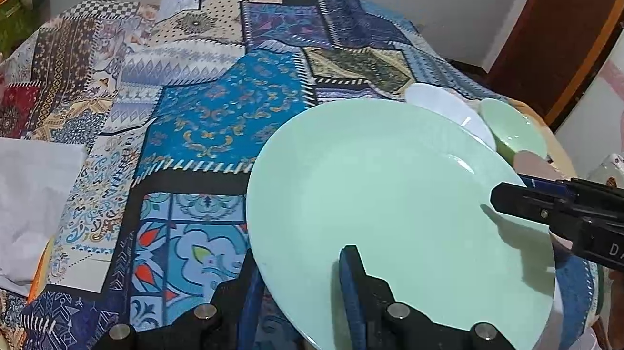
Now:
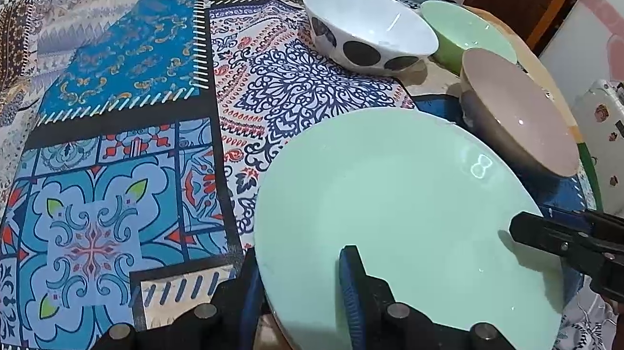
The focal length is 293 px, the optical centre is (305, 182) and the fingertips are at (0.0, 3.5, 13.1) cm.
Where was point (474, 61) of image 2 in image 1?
[521, 163]
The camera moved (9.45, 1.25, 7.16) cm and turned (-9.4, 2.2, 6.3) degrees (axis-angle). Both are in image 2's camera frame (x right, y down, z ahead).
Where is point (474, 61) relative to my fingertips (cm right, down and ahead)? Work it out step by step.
Same point in image 1: (521, 163)
Lens distortion: too large to triangulate
Depth ≈ 23.2 cm
Right of the camera ≈ 16.3 cm
Down from the camera ≈ -11.8 cm
Offset = (right, down, depth) − fingertips = (16.3, -11.8, 23.2) − (0.0, 3.5, 13.1) = (16.3, -15.3, 10.1) cm
Is that point where the fingertips would close? no
